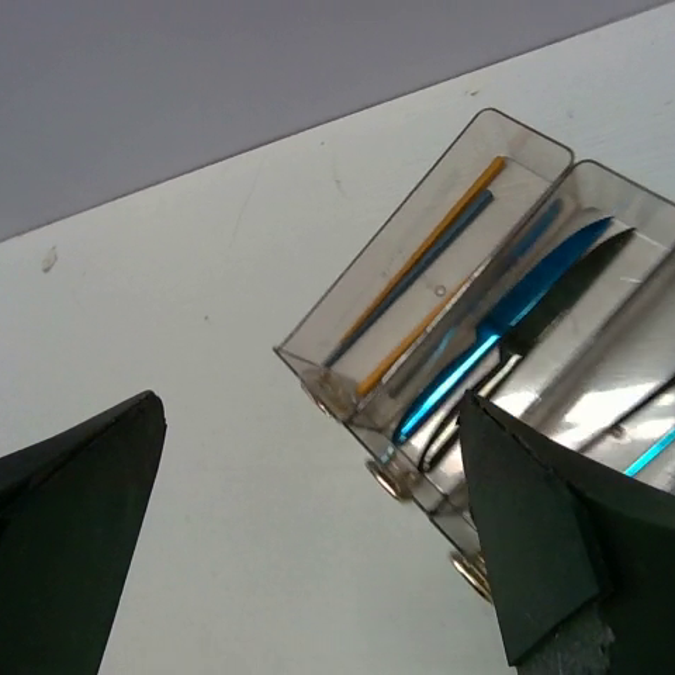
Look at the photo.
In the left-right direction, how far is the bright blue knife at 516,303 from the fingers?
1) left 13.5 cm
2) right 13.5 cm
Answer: 2
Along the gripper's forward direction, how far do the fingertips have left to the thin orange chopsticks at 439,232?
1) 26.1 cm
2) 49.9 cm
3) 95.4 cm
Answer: 1
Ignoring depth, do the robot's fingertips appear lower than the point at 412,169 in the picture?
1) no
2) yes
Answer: 2
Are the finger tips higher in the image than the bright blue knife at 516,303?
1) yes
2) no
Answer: 2
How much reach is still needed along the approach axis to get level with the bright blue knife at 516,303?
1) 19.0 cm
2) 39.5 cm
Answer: 1
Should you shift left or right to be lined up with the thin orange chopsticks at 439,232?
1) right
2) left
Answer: 1
